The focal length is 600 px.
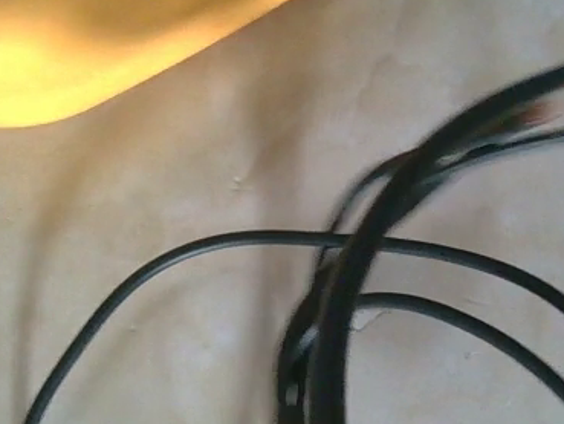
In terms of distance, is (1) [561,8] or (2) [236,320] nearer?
(2) [236,320]

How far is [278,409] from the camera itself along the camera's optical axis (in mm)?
134

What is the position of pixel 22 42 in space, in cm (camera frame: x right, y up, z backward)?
(-4.5, 3.0, -11.1)

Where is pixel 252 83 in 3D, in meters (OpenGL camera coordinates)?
(-0.007, 0.034, -0.164)

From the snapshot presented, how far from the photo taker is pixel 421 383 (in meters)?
0.137

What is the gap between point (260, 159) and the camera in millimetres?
157

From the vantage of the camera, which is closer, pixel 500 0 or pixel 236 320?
pixel 236 320

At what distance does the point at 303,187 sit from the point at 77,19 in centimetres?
6.5

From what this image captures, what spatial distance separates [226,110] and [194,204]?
2.7 centimetres

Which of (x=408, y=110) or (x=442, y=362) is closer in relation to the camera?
(x=442, y=362)

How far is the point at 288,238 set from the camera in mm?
149

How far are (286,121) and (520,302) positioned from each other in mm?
75

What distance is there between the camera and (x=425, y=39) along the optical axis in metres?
0.170

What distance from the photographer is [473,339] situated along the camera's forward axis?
0.463 feet

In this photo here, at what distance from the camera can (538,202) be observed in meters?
0.153

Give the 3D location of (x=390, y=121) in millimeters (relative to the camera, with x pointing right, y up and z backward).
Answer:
(29, 24, -161)

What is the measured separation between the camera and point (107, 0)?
0.114 meters

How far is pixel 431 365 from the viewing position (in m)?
0.139

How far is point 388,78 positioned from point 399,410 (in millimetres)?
87

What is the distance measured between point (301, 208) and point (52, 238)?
0.061m

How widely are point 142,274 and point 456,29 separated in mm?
109
